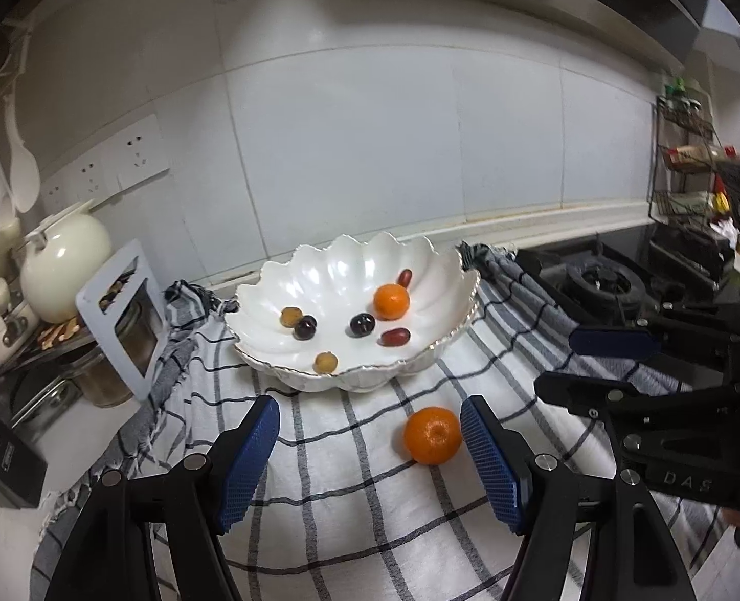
1. Tell which is farther away: the point at 237,336 or the white scalloped bowl at 292,283. Use a full sentence.
From the camera's viewpoint, the farther of the point at 237,336 and the white scalloped bowl at 292,283 is the white scalloped bowl at 292,283.
2. Give me the depth of the point at 589,330. Use a full sentence.
The point at 589,330 appears at a camera distance of 14.6cm.
3. Need to know the nearer one: the point at 151,493 or the checked cloth at 322,533. Use a full sentence.
Comparing the point at 151,493 with the checked cloth at 322,533, the nearer to the camera is the point at 151,493.
4. Find the depth of the gas hob at 599,283. Use a full sentence.
The camera's distance to the gas hob at 599,283 comes out to 32.3cm.
5. What depth would a depth sensor at the camera report for the point at 210,96? Use a full sentence.
The point at 210,96 is at a depth of 31.9cm.
